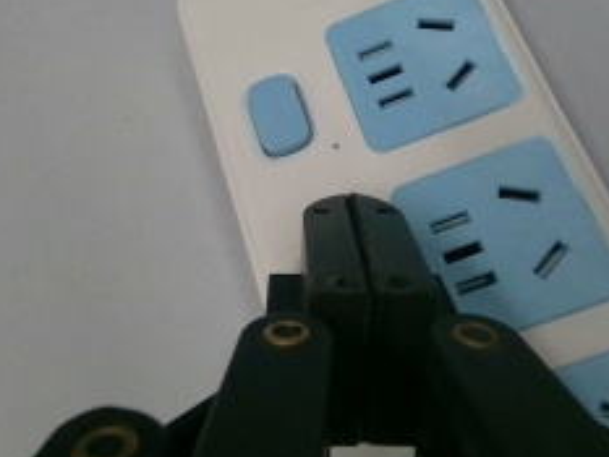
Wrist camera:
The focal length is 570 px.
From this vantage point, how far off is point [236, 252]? 0.150 m
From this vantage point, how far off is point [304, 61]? 0.127 m
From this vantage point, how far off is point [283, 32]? 0.130 m
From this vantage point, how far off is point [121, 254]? 0.156 m
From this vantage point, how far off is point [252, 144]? 0.125 m
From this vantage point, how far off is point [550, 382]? 0.062 m
